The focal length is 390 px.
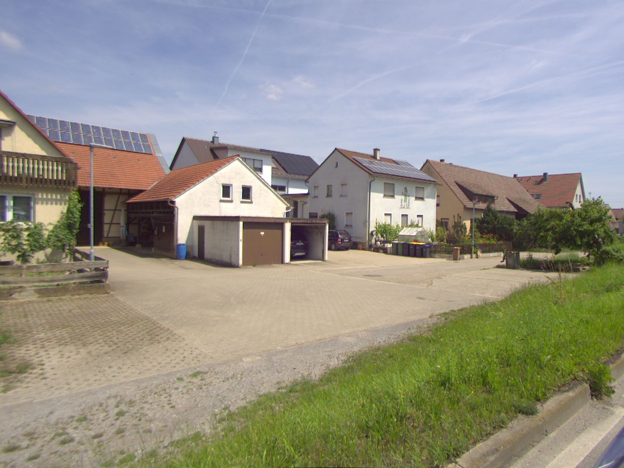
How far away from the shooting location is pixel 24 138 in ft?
58.5

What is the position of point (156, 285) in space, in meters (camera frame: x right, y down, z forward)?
(-5.26, 1.69, 13.43)

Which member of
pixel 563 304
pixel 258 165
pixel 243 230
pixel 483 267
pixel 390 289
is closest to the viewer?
pixel 563 304

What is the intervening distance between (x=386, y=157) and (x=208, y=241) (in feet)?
82.0

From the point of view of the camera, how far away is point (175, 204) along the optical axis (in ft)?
77.9

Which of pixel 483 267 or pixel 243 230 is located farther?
pixel 483 267

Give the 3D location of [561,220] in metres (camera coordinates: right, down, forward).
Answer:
(13.07, -0.66, 19.63)

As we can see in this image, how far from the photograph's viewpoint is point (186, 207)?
79.2 feet

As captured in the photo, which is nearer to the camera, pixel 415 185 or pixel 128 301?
pixel 128 301

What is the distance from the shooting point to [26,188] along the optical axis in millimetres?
16282

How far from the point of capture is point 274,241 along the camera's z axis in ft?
69.8

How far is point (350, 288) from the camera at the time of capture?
518 inches

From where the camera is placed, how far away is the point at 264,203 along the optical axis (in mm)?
27537

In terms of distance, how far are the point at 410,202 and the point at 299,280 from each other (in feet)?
83.8

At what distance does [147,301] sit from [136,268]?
30.5ft

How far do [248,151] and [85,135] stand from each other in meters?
14.2

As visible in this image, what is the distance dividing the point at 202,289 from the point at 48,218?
29.1 ft

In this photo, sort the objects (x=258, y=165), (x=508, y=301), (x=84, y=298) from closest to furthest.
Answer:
(x=508, y=301), (x=84, y=298), (x=258, y=165)

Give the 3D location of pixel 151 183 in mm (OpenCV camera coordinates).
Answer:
(-13417, -4114, 33139)

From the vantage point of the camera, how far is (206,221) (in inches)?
901

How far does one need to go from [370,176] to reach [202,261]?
17.6 m

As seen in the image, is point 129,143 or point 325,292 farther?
point 129,143

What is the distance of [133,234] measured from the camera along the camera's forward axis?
111ft
